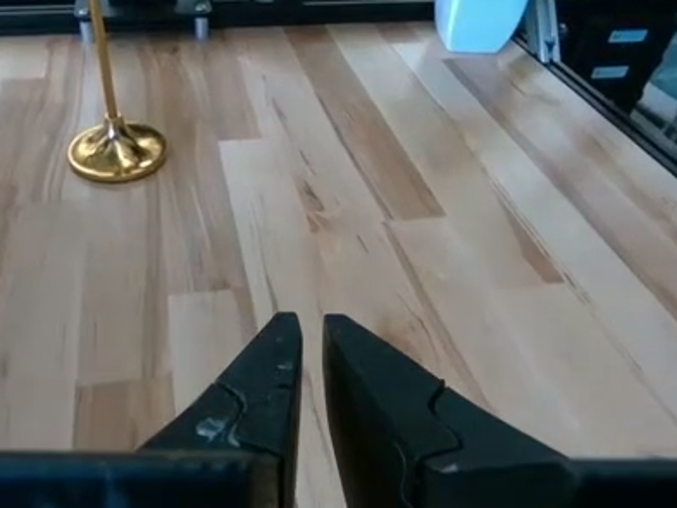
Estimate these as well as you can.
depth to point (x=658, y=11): 25.1 in.
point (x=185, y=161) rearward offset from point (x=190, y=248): 2.4 in.
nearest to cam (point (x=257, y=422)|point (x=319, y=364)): Point (x=257, y=422).
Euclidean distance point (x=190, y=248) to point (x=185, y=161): 3.5 in.
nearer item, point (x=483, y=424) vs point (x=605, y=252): Point (x=483, y=424).
